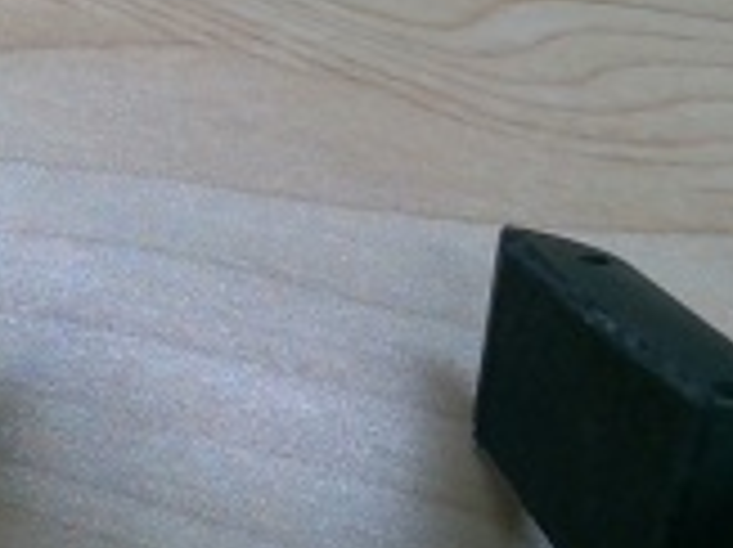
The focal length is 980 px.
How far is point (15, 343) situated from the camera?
110 mm

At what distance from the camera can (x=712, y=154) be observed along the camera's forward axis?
14.1 cm

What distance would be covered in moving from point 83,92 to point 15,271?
28 mm

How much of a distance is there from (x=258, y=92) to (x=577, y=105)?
43 millimetres

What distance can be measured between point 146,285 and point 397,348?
0.101 feet

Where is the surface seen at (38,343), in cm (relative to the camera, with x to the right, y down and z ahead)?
(-3.8, 0.8, 11.0)

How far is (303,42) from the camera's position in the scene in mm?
138

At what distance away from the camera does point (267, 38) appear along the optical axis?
0.137 metres

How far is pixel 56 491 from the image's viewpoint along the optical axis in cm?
10.3

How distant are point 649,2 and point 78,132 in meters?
0.085

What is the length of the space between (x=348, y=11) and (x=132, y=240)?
0.048 m

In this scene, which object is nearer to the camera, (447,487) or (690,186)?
(447,487)

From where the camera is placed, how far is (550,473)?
89mm

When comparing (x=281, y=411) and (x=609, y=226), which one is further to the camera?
(x=609, y=226)

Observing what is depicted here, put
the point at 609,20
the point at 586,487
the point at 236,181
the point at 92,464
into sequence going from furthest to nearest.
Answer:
the point at 609,20 > the point at 236,181 > the point at 92,464 > the point at 586,487

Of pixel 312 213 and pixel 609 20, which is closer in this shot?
pixel 312 213

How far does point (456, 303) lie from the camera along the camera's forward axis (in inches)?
4.86

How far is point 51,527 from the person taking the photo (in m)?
0.101

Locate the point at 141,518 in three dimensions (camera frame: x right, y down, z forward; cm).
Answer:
(-2.4, 2.7, 10.4)

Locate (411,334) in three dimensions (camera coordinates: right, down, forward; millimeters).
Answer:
(5, 7, 120)

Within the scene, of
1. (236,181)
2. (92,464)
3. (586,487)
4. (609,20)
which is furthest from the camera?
(609,20)

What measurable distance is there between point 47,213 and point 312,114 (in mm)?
38

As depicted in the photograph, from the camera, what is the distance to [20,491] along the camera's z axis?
102mm
